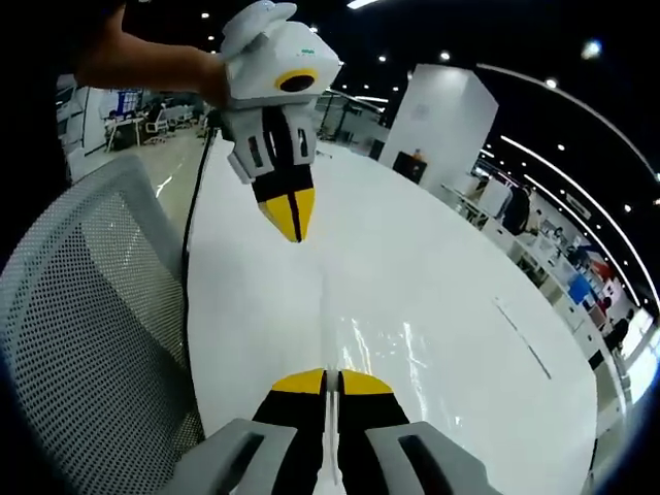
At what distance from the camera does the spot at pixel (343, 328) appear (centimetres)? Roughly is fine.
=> Around 24 centimetres.
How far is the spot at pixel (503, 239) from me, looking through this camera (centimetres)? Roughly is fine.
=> Around 139 centimetres.
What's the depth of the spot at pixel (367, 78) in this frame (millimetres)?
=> Around 3079 millimetres.
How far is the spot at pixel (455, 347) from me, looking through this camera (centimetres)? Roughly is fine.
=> Around 25 centimetres.
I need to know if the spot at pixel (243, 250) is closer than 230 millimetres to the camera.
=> Nope.
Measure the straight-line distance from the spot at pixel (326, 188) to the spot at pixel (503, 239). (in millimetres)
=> Around 1665 millimetres.
